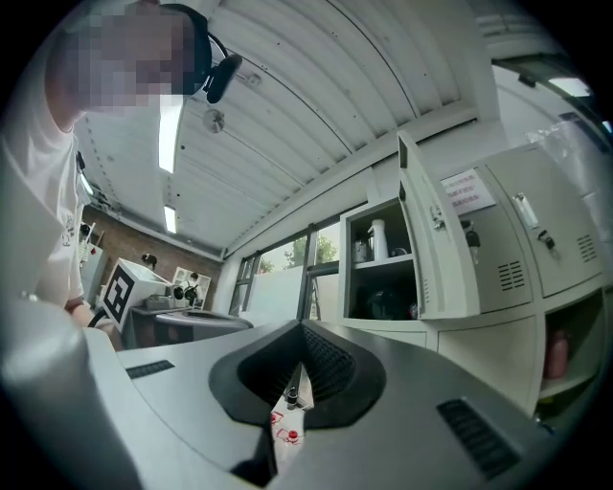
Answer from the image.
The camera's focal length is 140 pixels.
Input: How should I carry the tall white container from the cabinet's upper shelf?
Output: Hold it around the body, keeping it level
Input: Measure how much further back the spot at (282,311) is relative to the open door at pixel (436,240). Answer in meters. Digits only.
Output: 1.71
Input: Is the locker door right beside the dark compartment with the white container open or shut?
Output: Open
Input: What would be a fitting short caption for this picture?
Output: Gripper's fisheye view of a locker room
